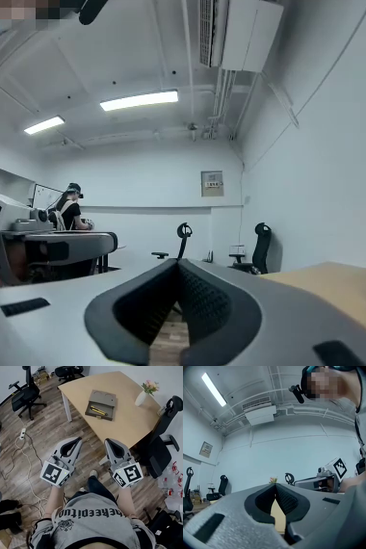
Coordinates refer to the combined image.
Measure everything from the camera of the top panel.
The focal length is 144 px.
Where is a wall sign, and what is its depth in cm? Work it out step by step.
Pixel: (212, 183)
Edges: (211, 172), (212, 196)
Span in pixels = √((212 - 211)² + (196 - 172)²) = 24 px
Real span ≈ 53.9 cm
Distance = focal length · real span / span in pixels = 144 · 53.9 / 24 = 323.4 cm
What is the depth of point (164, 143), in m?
3.431
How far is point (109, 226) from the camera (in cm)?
319.5
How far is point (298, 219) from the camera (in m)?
1.310
